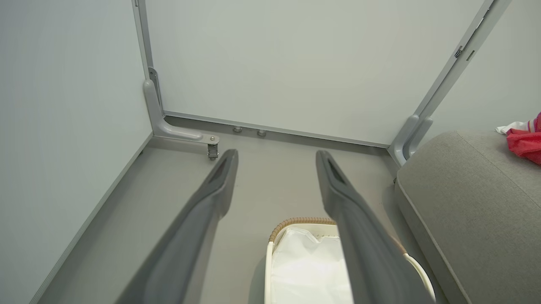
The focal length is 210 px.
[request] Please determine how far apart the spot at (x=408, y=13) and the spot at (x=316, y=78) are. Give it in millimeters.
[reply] 322
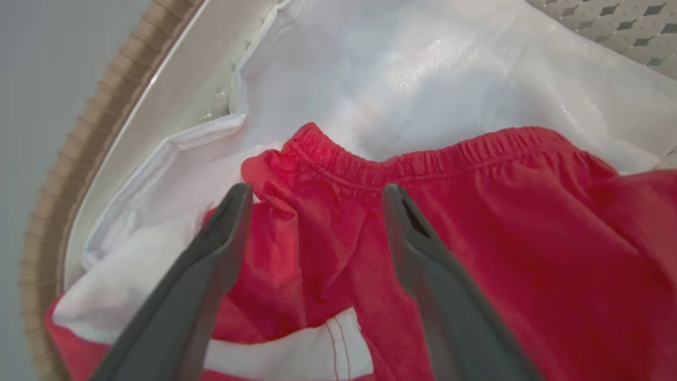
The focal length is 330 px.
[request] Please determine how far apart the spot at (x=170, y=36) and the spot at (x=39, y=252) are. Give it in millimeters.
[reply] 97
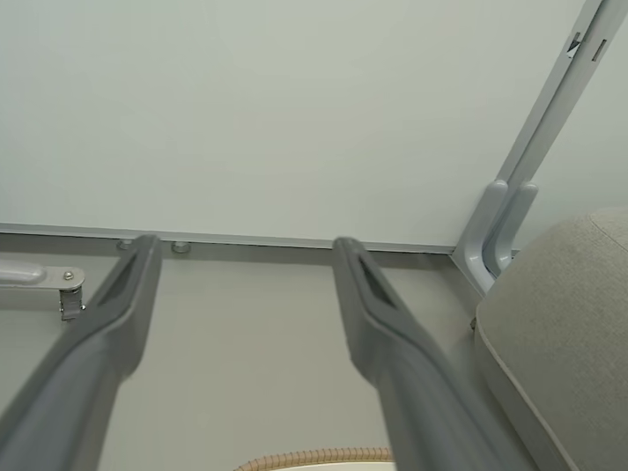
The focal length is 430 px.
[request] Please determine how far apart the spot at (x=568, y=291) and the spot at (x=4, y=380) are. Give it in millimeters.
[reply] 753
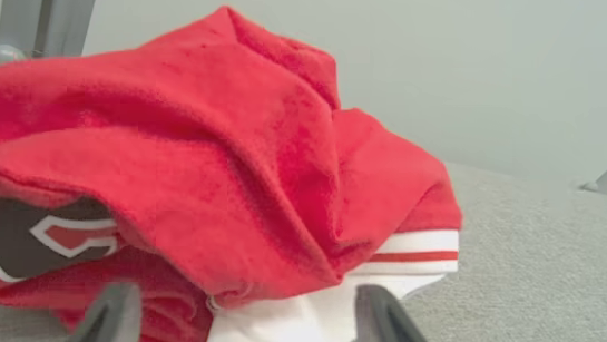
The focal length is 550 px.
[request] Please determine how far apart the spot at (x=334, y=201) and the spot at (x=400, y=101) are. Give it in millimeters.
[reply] 612
